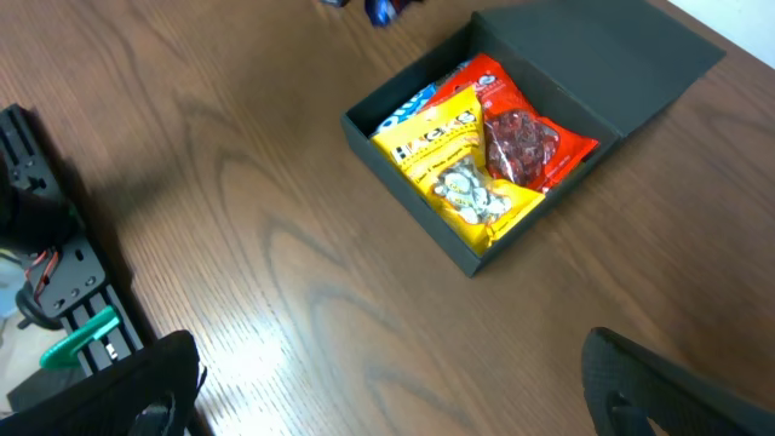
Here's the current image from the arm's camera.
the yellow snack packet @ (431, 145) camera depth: 37.6cm
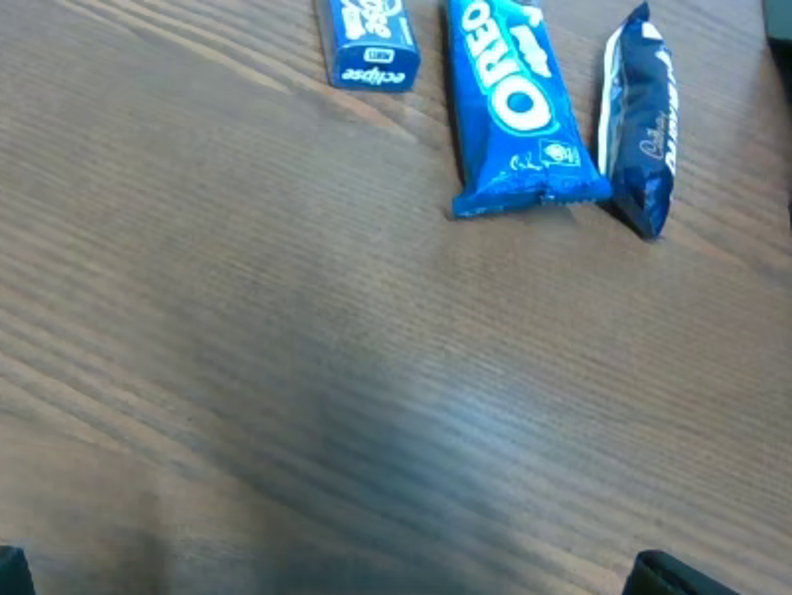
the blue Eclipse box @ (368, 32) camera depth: 28.3cm
